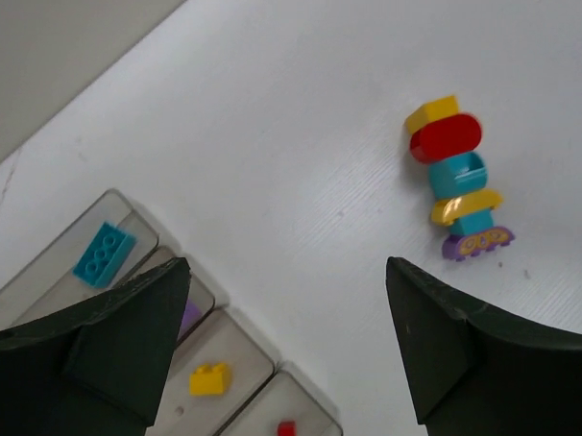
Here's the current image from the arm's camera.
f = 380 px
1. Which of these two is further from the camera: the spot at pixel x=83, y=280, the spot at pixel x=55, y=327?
the spot at pixel x=83, y=280
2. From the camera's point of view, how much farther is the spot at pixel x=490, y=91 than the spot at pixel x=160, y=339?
Approximately 30.2 centimetres.
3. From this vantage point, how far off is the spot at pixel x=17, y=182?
The camera is 44.4 centimetres from the spot at pixel x=17, y=182.
